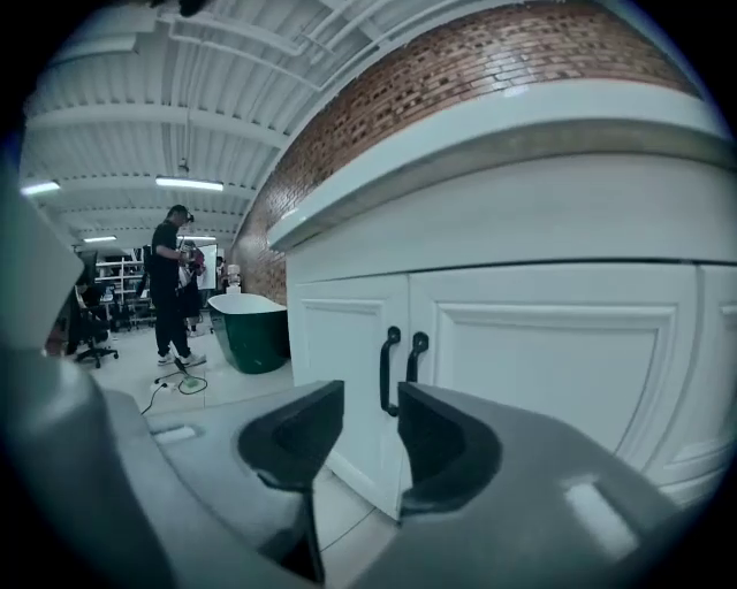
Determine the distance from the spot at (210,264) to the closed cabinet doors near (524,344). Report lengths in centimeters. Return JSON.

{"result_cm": 407.2}

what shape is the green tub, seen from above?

It looks like an elongated oval with a curved rim.

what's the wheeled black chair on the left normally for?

Sitting at a desk

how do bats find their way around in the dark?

Many bats use echolocation, making calls and listening for the echoes.

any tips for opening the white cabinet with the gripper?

Grip one black handle securely and pull slowly, leaving room for the door to swing.

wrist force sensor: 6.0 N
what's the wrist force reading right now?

6.0 N

